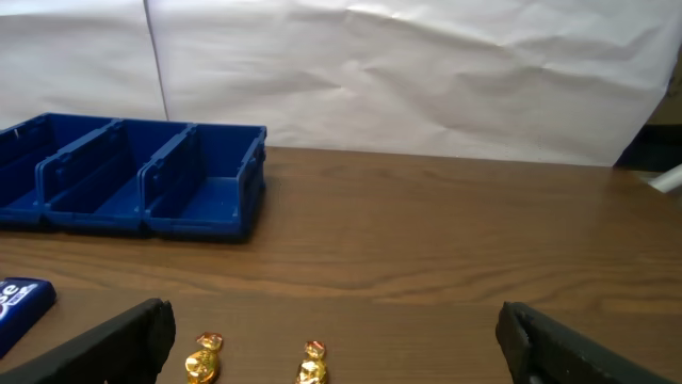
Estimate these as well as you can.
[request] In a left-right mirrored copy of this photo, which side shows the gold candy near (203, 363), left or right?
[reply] Right.
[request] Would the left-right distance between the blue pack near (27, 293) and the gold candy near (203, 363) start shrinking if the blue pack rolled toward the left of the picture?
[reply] No.
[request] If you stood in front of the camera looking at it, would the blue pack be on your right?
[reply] Yes.
